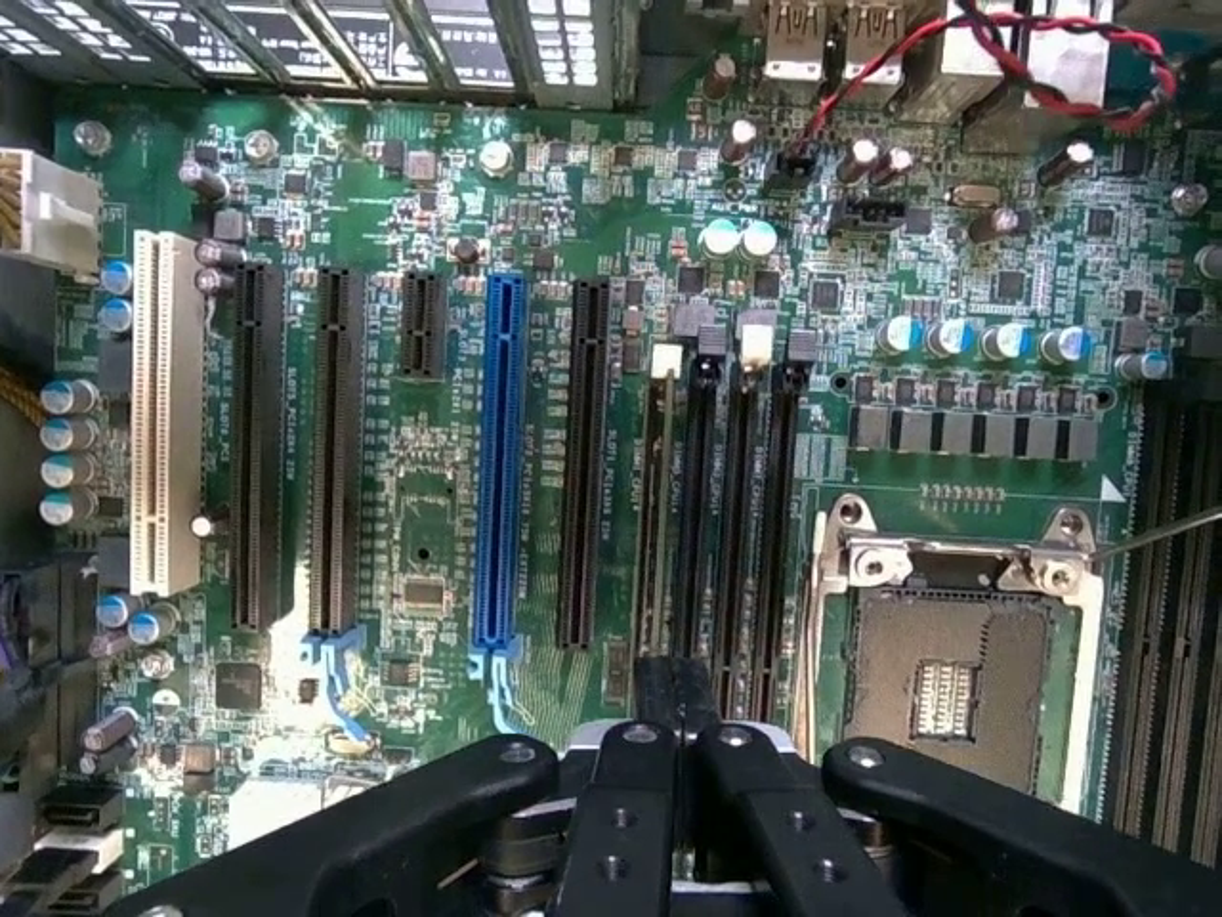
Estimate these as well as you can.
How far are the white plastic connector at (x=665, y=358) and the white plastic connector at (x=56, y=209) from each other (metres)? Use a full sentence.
The estimated distance from the white plastic connector at (x=56, y=209) to the white plastic connector at (x=665, y=358) is 0.140 m.
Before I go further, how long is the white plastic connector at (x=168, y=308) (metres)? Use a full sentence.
The longest visible dimension of the white plastic connector at (x=168, y=308) is 0.084 m.
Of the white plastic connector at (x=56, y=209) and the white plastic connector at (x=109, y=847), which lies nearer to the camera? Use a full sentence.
The nearer to the camera, of the white plastic connector at (x=56, y=209) and the white plastic connector at (x=109, y=847), is the white plastic connector at (x=56, y=209).
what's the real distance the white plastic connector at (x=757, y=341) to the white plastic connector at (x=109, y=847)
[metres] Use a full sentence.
Measured point to point, the white plastic connector at (x=757, y=341) and the white plastic connector at (x=109, y=847) are 0.205 m apart.
